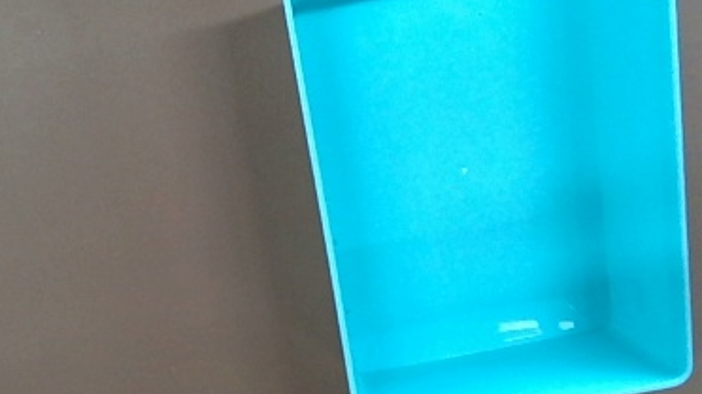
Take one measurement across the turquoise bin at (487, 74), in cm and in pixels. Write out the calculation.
Real size ≈ 25.4 cm
Opposite edges: (320, 205), (679, 144)
Size in pixels = sqrt((679 - 320)^2 + (205 - 144)^2) = 364 px
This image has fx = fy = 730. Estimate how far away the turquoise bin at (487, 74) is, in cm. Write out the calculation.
Depth = focal length * real size / size in pixels = 730 * 25.4 / 364 = 50.9 cm
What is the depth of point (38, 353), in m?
0.579
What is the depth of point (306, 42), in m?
0.541
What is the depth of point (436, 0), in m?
0.540
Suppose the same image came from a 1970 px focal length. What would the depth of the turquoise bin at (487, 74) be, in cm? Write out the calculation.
Depth = focal length * real size / size in pixels = 1970 * 25.4 / 364 = 137.5 cm
